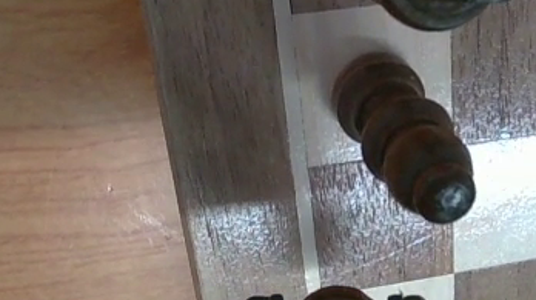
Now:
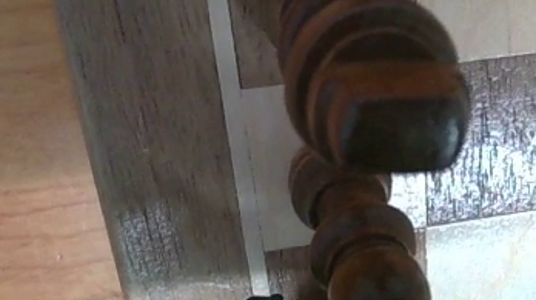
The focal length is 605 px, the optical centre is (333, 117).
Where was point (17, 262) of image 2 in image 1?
[71, 194]
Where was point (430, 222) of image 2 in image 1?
hidden
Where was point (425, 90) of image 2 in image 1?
out of view
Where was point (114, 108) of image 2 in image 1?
[180, 30]
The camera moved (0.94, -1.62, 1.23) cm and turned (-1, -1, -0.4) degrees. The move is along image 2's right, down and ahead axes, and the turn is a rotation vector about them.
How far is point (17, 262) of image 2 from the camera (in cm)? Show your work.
In image 1: (71, 194)
Lens distortion: small
Corrected for the turn = (71, 194) rotated by (1, 1, 0.4) degrees = (83, 181)
Parallax in y = 181 - 262 = -81 px
Pixels from centre = 181 - 117 = 64 px
Depth = (focal length × move down - pixels from centre × move ahead) / parallax = (605 × (-1.62) - 64 × 1.23) / (-81) = (-980.1 - 78.72) / (-81) = -1058.82 / (-81) = 13.1 cm
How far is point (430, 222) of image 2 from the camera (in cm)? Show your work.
In image 1: hidden, so can't triangulate
Estimated depth ≈ 11.1 cm
